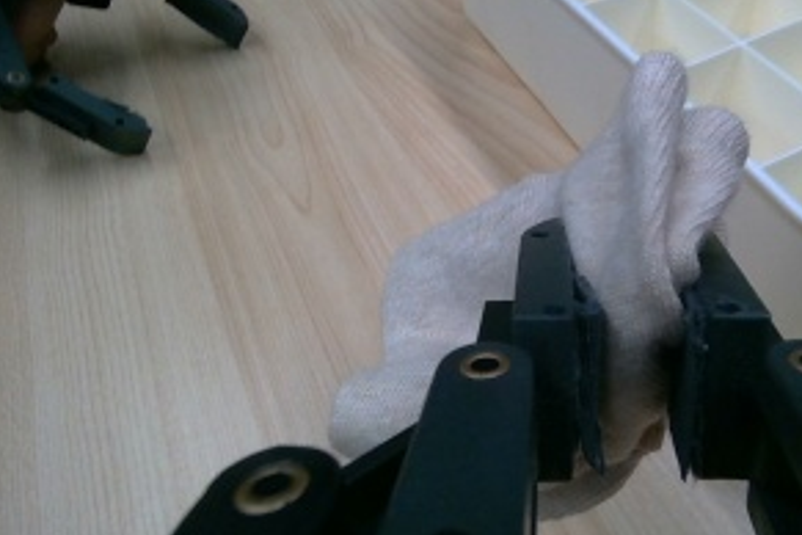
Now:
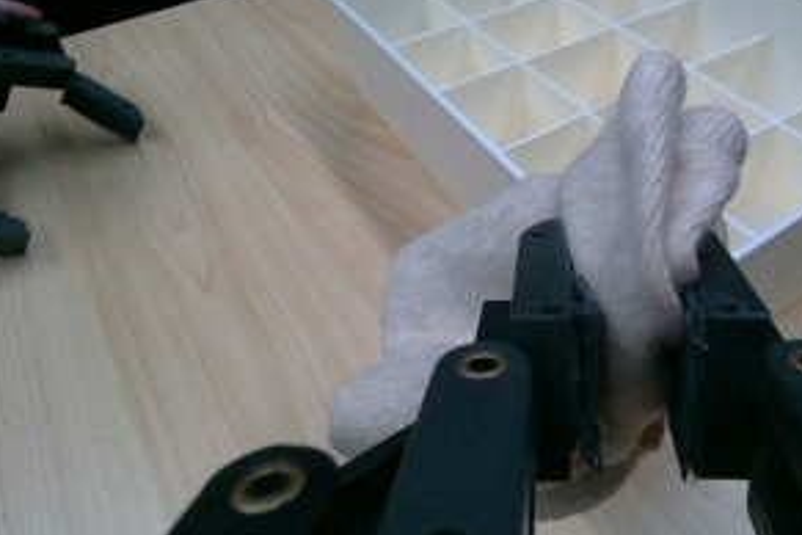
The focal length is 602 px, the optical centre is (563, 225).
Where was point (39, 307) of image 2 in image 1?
[138, 216]
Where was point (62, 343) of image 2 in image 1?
[159, 256]
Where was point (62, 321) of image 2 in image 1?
[159, 233]
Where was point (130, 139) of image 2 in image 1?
[233, 44]
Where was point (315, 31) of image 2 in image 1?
out of view
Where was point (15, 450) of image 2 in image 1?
[116, 363]
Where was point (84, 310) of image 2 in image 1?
[180, 223]
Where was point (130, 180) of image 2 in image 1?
[226, 90]
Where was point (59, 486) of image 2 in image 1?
[159, 407]
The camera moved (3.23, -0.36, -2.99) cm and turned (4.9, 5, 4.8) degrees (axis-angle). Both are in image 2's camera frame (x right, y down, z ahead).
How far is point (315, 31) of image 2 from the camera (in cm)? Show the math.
Match in image 1: out of view, so can't triangulate
Depth ≈ 44.2 cm
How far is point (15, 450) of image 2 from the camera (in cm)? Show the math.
Match in image 1: (116, 363)
Lens distortion: small
Corrected for the turn = (116, 363) rotated by (-4.9, -5, -4.8) degrees = (31, 474)
Disparity in y = 474 − 450 = 24 px
Pixels from centre = 474 − 225 = 249 px
Depth = (focal length × move down − pixels from centre × move ahead) / disparity = (602 × (-0.36) − 249 × (-2.99)) / 24 = (-216.72 − (-744.51)) / 24 = 527.79 / 24 = 22.0 cm
